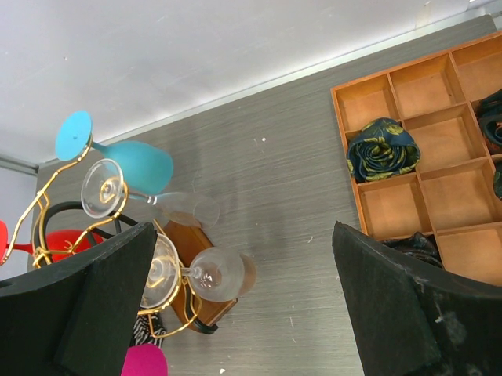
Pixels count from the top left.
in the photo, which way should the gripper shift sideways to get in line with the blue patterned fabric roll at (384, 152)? right
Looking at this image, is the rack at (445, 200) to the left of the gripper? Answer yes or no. no
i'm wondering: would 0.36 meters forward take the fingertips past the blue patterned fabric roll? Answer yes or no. yes
